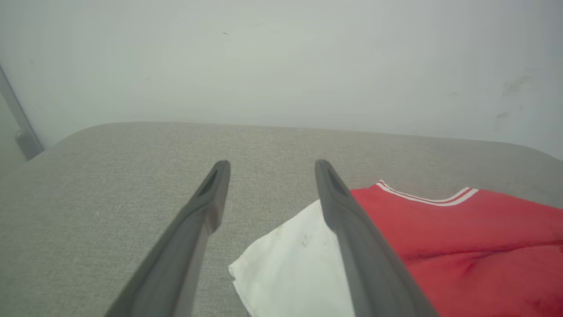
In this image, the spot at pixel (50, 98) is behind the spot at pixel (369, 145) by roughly 165 millimetres.
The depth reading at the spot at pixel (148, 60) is 528 millimetres.
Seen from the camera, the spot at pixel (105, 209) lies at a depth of 234 millimetres.
